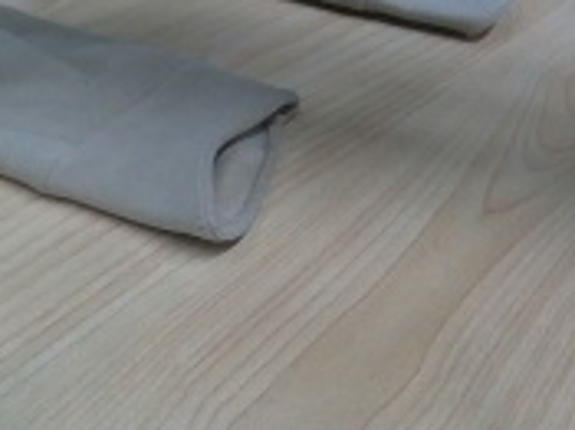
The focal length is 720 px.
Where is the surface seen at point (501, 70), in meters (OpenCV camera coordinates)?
(0.085, -0.059, 0.297)

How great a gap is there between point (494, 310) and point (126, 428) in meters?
0.10

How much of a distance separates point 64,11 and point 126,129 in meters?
0.11

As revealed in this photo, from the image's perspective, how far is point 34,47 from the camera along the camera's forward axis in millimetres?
268

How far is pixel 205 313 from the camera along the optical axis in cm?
17.8

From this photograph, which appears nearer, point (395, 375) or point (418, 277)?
point (395, 375)

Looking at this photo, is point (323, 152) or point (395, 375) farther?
point (323, 152)

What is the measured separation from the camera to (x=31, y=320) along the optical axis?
0.557 feet

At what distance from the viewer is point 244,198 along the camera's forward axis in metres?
0.21

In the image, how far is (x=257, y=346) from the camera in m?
0.17

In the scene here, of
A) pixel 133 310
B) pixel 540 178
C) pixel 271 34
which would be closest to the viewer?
pixel 133 310

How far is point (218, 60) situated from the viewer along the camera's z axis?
0.29 metres

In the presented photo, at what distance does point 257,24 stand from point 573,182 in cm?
14.9

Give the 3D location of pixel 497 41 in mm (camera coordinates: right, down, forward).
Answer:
(91, -77, 319)

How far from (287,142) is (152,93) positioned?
53 mm

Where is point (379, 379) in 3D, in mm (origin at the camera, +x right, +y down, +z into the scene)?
(20, 37, 169)

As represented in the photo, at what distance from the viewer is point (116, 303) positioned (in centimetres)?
17.8

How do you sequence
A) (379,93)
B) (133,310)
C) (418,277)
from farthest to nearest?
(379,93), (418,277), (133,310)

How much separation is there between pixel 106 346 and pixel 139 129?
0.09m

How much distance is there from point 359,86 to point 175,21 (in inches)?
3.68

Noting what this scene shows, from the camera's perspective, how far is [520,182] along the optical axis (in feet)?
0.77

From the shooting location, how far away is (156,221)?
0.20 m

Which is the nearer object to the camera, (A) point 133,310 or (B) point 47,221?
(A) point 133,310
